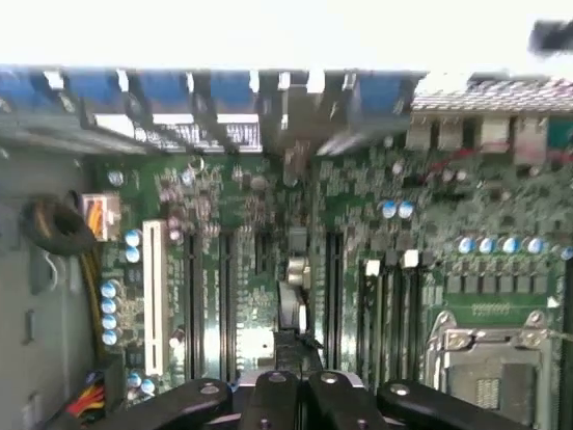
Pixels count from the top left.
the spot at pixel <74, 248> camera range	18.2 cm
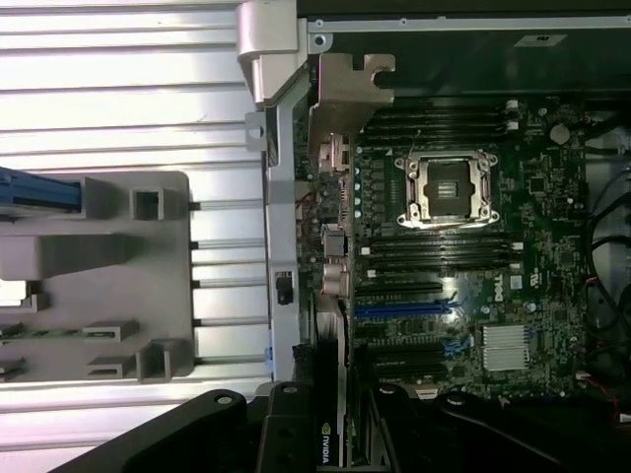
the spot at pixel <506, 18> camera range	22.9 cm
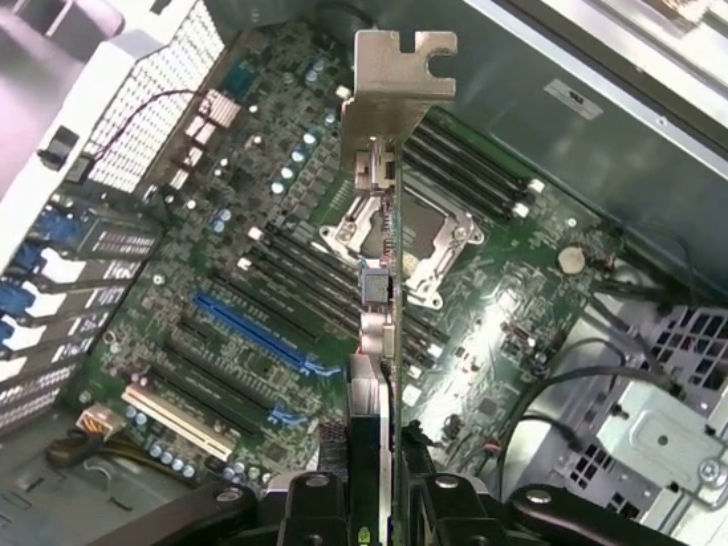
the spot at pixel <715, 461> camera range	30.7 cm
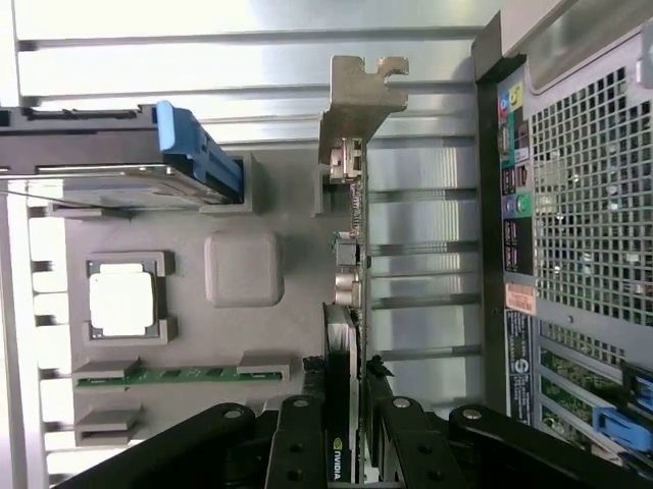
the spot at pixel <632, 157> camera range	16.8 cm
